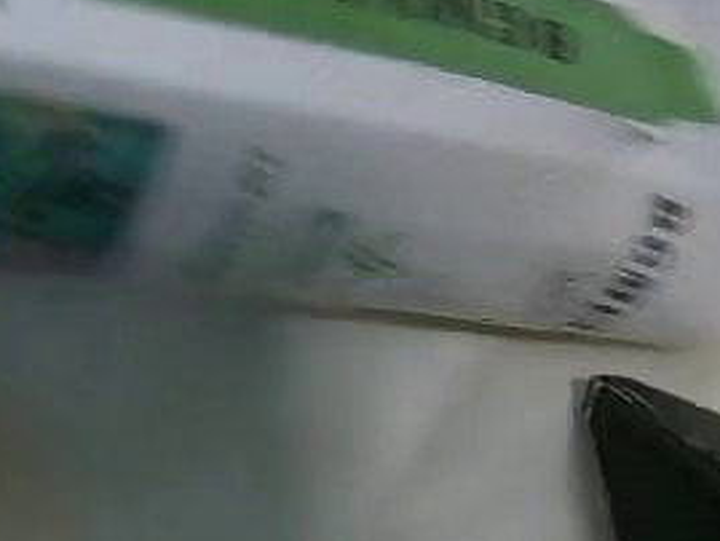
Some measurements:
Q1. Find the distance between the surface at (153, 534) and the camera.
a: 58 mm
b: 18 mm
c: 104 mm
d: 33 mm
A1. c

Q2. How far is the small box at (105, 79) from me, looking through this camera?
a: 39 mm
b: 79 mm
A2. b

Q3. From the camera, how far is the surface at (76, 411)?
a: 105 mm
b: 209 mm
A3. a

Q4. is the surface at (223, 143) closer than 180 mm to the camera
a: No
b: Yes
A4. b

Q5. Depth of the surface at (590, 261) from the viewer?
a: 112 mm
b: 238 mm
A5. a

Q6. What is the distance between the camera and the surface at (226, 413)?
a: 110 mm
b: 486 mm
c: 231 mm
d: 1020 mm
A6. a

Q7. Guess how far the surface at (236, 528) is from the lens.
a: 74 mm
b: 106 mm
A7. b

Q8. Quick one: depth of the surface at (105, 384)?
a: 107 mm
b: 61 mm
A8. a

